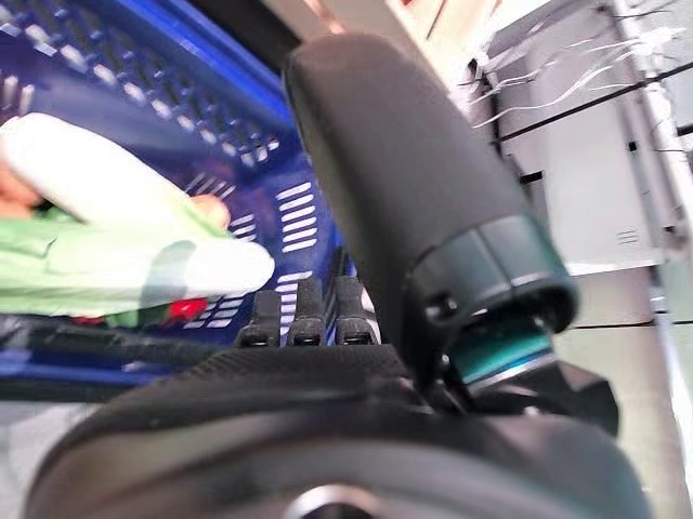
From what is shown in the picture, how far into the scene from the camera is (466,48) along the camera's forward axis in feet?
1.01

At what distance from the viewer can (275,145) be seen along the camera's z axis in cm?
40.8

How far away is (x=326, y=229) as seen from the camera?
38.3 cm

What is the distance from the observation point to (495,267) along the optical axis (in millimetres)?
51

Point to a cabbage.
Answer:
(97, 205)

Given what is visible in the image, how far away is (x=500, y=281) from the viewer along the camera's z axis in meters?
0.05

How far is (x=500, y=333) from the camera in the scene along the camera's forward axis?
58 mm

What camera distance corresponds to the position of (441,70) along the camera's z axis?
0.30 m

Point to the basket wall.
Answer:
(152,65)

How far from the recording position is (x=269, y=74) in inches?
13.37
